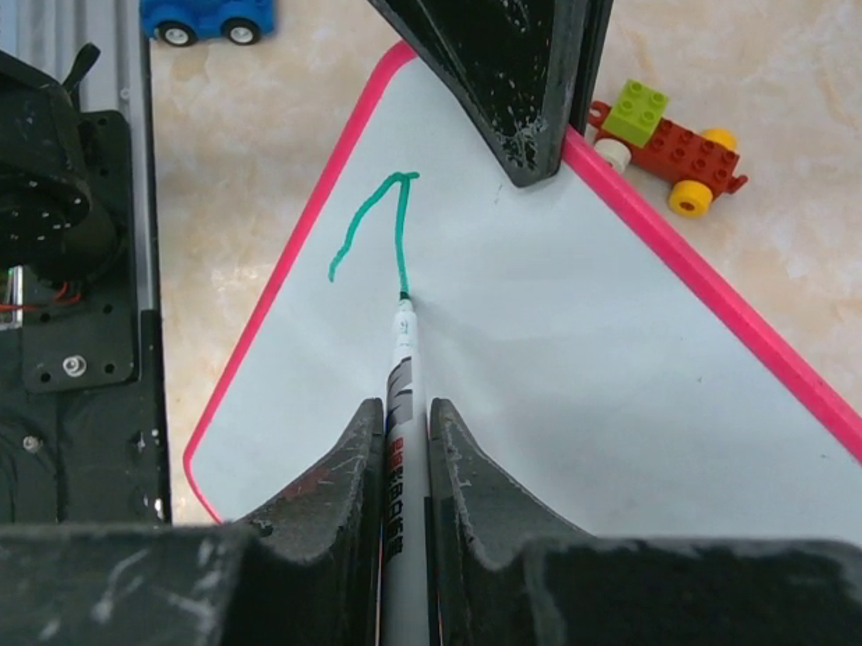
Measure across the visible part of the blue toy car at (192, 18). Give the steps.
Physical size ≈ 9.3 cm
Edge pixels: (141, 18), (274, 18)
Apparent size = 274 - 141 = 133 px
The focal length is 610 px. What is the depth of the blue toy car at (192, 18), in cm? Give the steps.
Distance = focal length × physical size / apparent size = 610 × 9.3 / 133 = 42.7 cm
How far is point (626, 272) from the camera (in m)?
0.145
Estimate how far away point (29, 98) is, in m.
0.295
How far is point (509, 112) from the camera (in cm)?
14.1
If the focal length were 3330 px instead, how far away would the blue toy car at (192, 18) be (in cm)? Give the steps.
Distance = focal length × physical size / apparent size = 3330 × 9.3 / 133 = 232.8 cm
